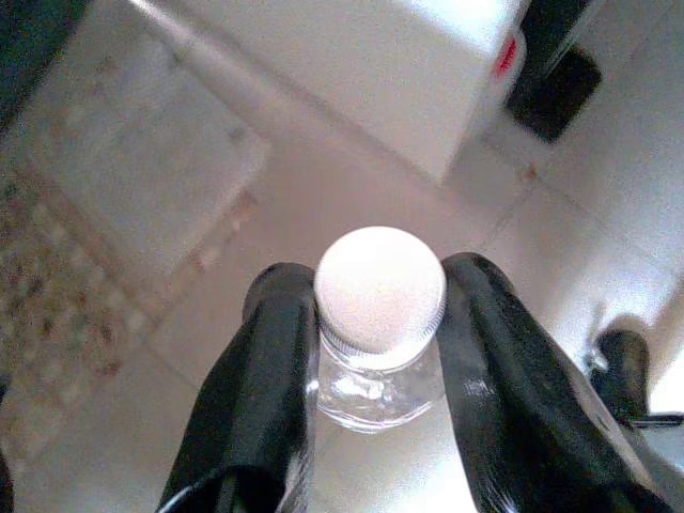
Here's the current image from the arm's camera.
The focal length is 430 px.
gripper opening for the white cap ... 0.025 m
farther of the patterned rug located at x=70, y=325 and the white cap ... The patterned rug
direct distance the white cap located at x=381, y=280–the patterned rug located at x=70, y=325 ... 0.826 m
